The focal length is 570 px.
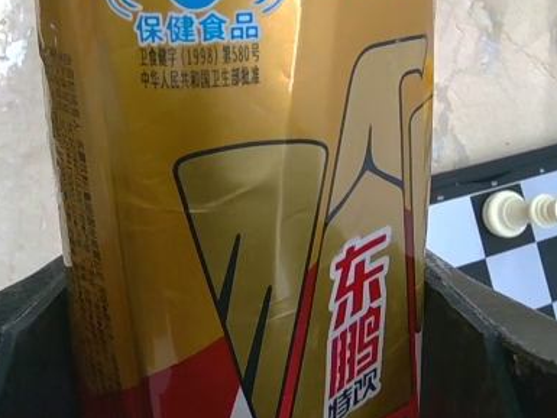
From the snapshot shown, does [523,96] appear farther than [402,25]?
Yes

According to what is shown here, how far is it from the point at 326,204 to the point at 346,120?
12 mm

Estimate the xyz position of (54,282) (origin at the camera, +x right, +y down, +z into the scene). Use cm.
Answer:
(-4.2, 1.4, 10.6)

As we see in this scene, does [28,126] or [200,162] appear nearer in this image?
[200,162]

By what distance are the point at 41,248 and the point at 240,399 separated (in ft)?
0.707

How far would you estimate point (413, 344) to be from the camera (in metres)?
0.108

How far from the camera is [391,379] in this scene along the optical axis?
10.4cm

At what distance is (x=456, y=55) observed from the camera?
0.347 metres

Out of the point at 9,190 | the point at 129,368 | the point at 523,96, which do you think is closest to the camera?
the point at 129,368

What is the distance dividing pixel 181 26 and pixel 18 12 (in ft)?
0.829

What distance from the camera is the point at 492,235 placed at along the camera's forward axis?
320mm

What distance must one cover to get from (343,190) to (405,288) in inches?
1.14

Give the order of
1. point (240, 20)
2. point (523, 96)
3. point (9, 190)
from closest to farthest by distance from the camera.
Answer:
point (240, 20) < point (9, 190) < point (523, 96)

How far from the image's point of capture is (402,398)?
0.109 meters

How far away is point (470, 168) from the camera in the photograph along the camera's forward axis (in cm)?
32.1

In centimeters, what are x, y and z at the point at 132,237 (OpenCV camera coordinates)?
(-2.0, 0.4, 7.6)

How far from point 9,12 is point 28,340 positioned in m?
0.239

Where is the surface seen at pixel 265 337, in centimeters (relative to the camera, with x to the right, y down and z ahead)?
(-0.2, 1.8, 8.2)

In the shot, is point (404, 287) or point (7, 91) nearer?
point (404, 287)

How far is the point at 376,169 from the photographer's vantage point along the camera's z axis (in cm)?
8.4

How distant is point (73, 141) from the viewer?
7.5cm

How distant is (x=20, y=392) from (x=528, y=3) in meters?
0.381

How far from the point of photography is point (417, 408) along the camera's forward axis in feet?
0.374
